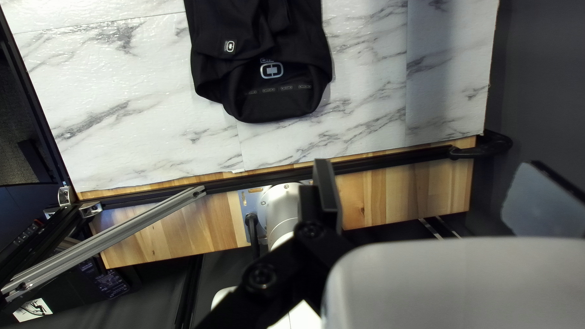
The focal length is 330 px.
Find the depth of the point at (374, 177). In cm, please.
65.0 cm

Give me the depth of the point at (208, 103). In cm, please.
55.5 cm

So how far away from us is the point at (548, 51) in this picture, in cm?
52.2 cm

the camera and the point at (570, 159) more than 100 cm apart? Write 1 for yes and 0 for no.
0

